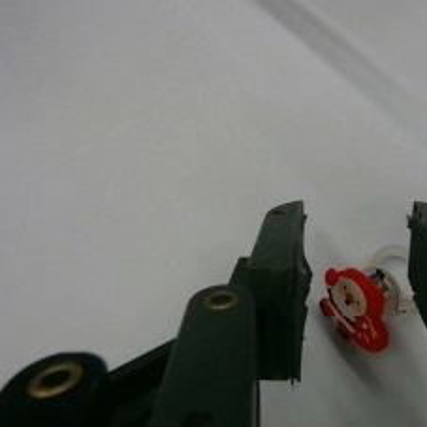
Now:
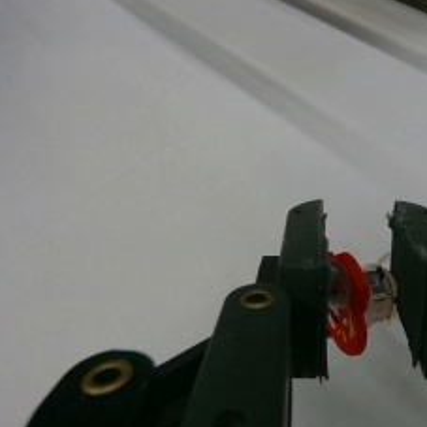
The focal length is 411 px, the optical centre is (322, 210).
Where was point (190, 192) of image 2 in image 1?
[224, 133]
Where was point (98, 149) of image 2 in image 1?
[126, 74]
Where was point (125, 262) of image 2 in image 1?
[149, 199]
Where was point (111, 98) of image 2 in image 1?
[144, 20]
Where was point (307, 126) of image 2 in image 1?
[356, 78]
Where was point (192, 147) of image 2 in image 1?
[229, 84]
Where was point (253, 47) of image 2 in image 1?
out of view
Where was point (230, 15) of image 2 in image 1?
out of view
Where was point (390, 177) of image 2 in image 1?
out of view
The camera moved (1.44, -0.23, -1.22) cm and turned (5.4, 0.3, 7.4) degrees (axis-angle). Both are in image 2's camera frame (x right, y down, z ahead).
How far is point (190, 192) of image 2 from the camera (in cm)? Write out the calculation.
Match in image 1: (224, 133)
Lens distortion: small
With the camera's turn undone = (224, 133) rotated by (-5.4, -0.3, -7.4) degrees = (216, 186)
Shift in x = 216 − 190 = 26 px
Pixels from centre = 216 − 322 = -106 px
Depth = (focal length × move right − pixels from centre × move ahead) ÷ shift = (411 × 1.44 − (-106) × (-1.22)) ÷ 26 = (591.84 − 129.32) ÷ 26 = 462.52 ÷ 26 = 17.8 cm
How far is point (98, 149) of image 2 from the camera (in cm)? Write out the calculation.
Match in image 1: (126, 74)
Lens distortion: small
With the camera's turn undone = (126, 74) rotated by (-5.4, -0.3, -7.4) degrees = (115, 141)
Shift in x = 115 − 98 = 17 px
Pixels from centre = 115 − 322 = -207 px
Depth = (focal length × move right − pixels from centre × move ahead) ÷ shift = (411 × 1.44 − (-207) × (-1.22)) ÷ 17 = (591.84 − 252.54) ÷ 17 = 339.3 ÷ 17 = 20.0 cm
